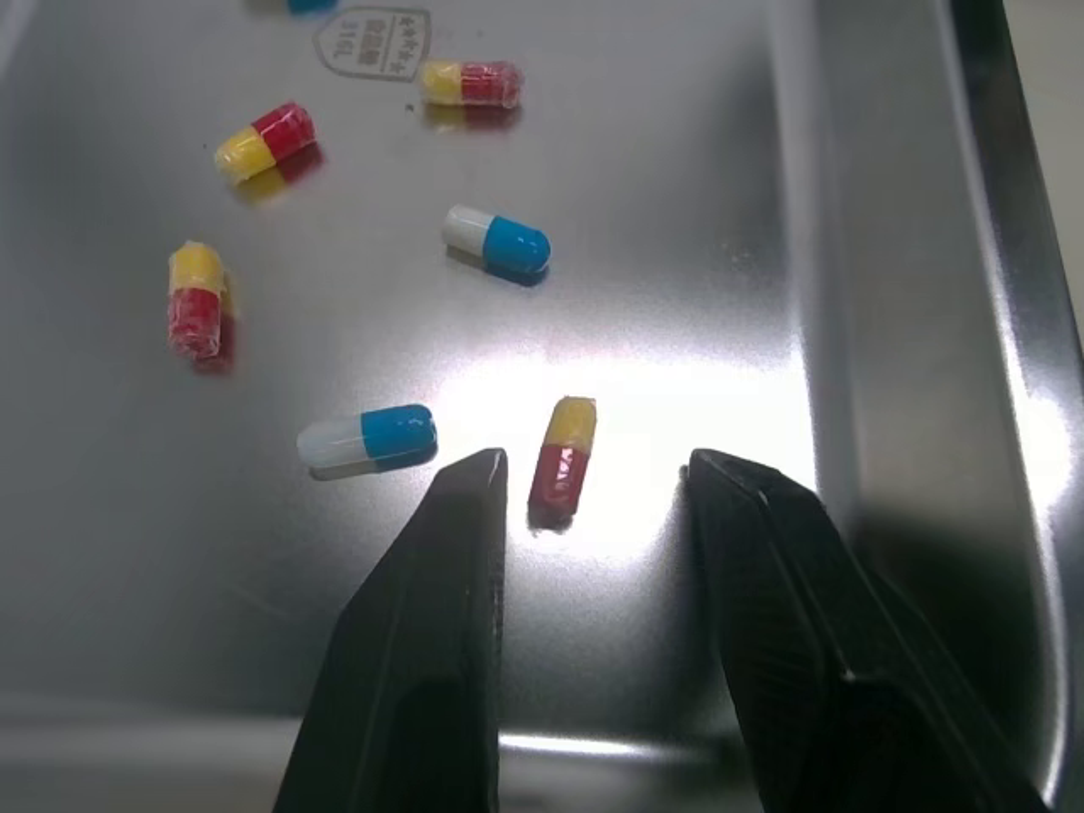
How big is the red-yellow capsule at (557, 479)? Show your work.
Real size ≈ 2.1 cm
Opposite edges: (546, 527), (579, 397)
Apparent size = √((579 − 546)² + (527 − 397)²) = 134 px
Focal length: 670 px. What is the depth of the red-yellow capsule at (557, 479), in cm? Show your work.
Distance from the camera = focal length × real size / apparent size = 670 × 2.1 / 134 = 10.5 cm
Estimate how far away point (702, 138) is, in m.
0.13
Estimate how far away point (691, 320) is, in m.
0.11
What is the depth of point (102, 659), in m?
0.09
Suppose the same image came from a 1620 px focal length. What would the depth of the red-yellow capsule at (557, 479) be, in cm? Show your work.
Distance from the camera = focal length × real size / apparent size = 1620 × 2.1 / 134 = 25.4 cm
